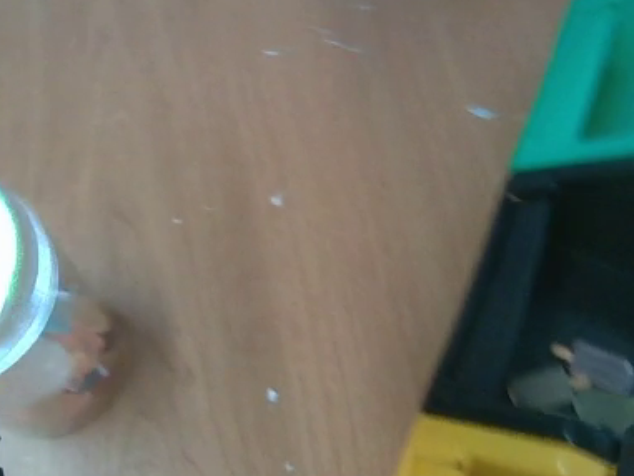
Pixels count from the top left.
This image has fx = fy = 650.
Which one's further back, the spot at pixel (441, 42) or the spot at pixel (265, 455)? The spot at pixel (441, 42) is deeper.
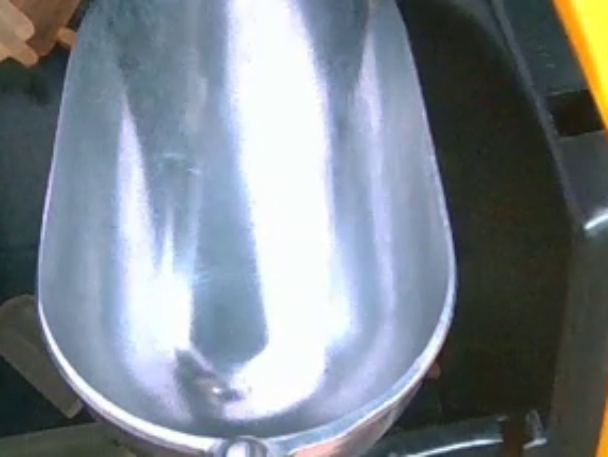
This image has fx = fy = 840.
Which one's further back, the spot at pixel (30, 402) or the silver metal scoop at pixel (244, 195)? The spot at pixel (30, 402) is deeper.
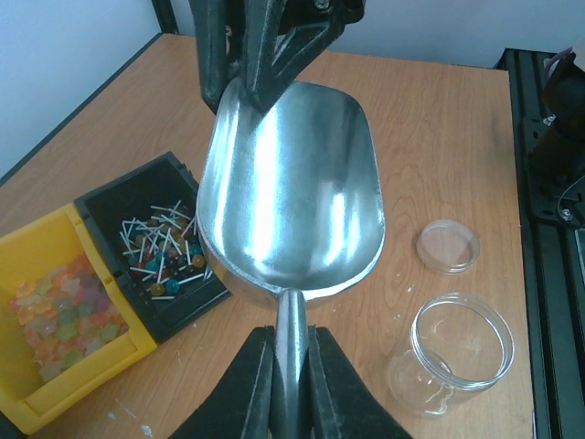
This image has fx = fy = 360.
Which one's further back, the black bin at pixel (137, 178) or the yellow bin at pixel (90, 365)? The black bin is deeper.
